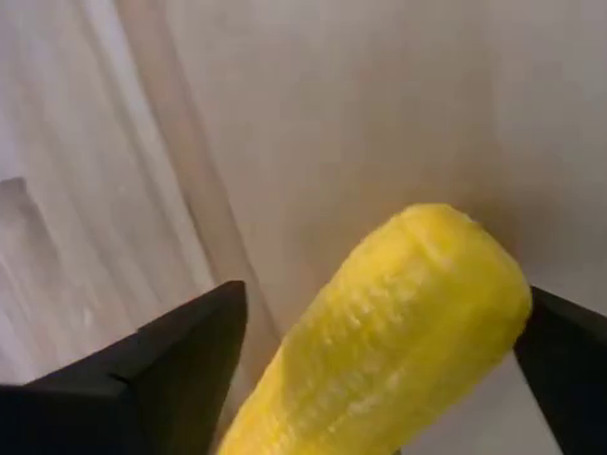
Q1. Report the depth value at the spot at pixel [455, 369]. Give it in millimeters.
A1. 81 mm

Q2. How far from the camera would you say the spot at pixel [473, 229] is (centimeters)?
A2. 8.6 cm

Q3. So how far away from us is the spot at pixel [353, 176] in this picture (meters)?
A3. 0.114 m

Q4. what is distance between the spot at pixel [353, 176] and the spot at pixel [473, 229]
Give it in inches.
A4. 1.5 in

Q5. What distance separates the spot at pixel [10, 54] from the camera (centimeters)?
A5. 11.5 cm

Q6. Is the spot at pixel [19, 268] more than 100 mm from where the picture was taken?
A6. Yes

